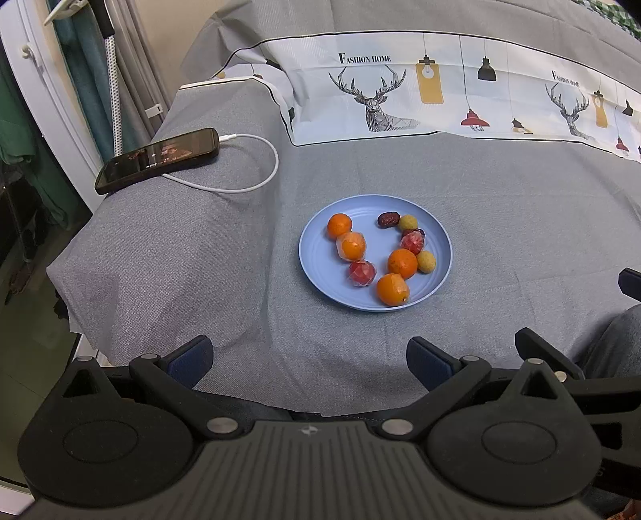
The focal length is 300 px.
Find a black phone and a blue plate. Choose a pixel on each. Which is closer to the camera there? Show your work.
Black phone: pixel (179, 152), depth ~ 30.9 cm
Blue plate: pixel (321, 262), depth ~ 38.4 cm
Compare the depths: 30.9 < 38.4
Closer: black phone
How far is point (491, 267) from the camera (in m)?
0.351
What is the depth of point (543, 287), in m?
0.313
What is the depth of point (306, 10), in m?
0.512
